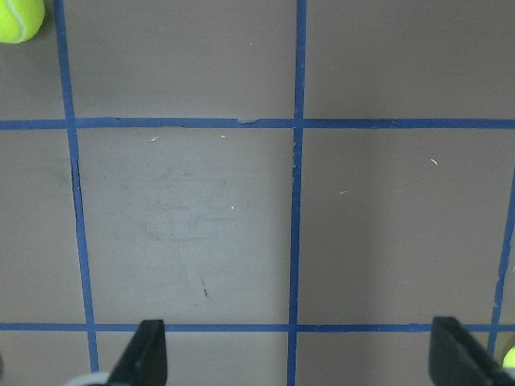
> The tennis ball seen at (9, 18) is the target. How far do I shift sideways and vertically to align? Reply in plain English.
To point right at the tennis ball seen at (9, 18), I need to shift 24.4 cm to the left and 16.4 cm up.
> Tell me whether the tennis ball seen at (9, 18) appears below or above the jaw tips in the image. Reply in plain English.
The tennis ball seen at (9, 18) appears above the jaw tips in the image.
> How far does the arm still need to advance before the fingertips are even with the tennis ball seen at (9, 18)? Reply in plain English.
The along-axis distance from the fingertips to the tennis ball seen at (9, 18) works out to 26.2 cm.
